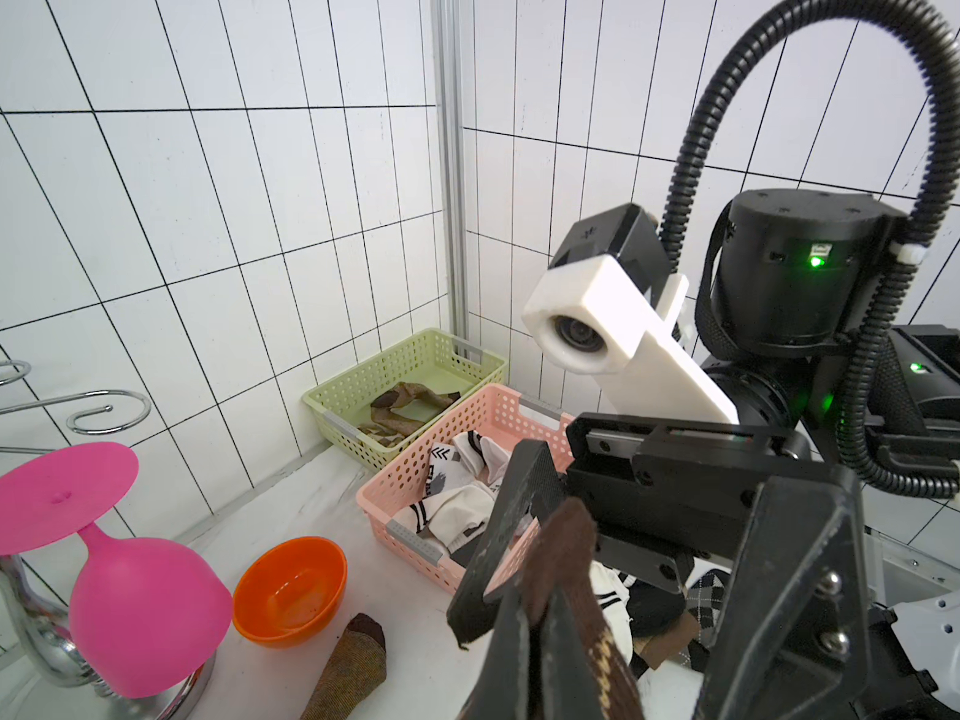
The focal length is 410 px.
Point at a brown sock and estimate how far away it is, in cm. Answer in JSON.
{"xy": [354, 671], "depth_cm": 40.7}
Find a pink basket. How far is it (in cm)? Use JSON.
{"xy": [497, 412], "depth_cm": 72.5}
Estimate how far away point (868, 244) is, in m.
0.143
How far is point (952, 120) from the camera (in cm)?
10.6
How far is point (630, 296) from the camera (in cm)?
12.2
